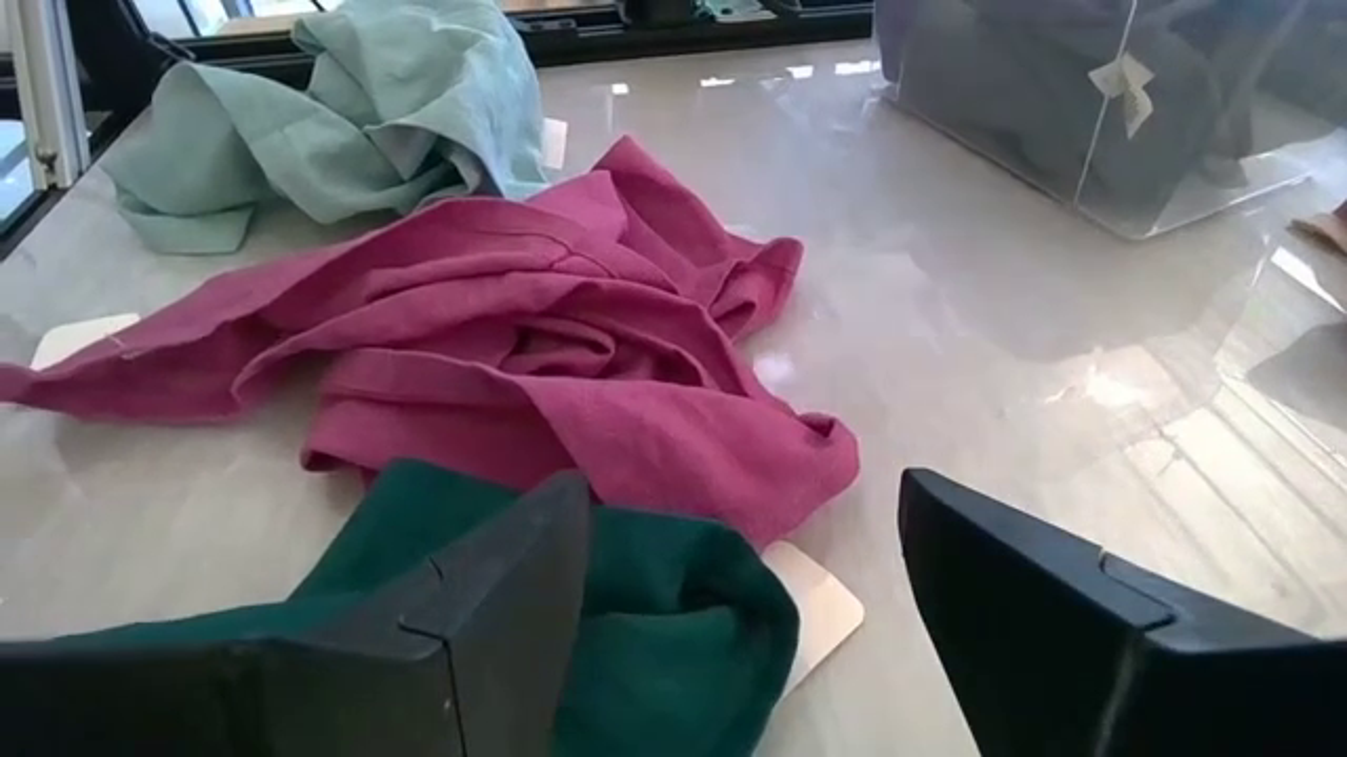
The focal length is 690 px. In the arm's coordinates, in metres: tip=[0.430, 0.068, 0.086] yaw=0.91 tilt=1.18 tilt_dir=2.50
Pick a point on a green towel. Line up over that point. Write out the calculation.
Green towel: pixel (630, 629)
Going straight down, the gripper lands at: (744, 686)
Gap right in the picture ≈ -0.026 m
Gap up in the picture ≈ 0.010 m
Picture right, in the arm's axes = (cos(yaw), sin(yaw)) = (cos(0.91), sin(0.91)) = (0.614, 0.790)
Picture up, in the arm's axes = (-sin(yaw), cos(yaw)) = (-0.790, 0.614)
Move = gap right × picture right + gap up × picture up = -0.026 × (0.614, 0.790) + 0.010 × (-0.790, 0.614) = (-0.024, -0.014) m
Goal = tip + move = (0.430, 0.068) + (-0.024, -0.014) = (0.406, 0.054) m
Length of the move = √((-0.024)² + (-0.014)²) = 0.028 m
Already lined up (within 0.02 m)? 0.028 ≥ 0.02, so no
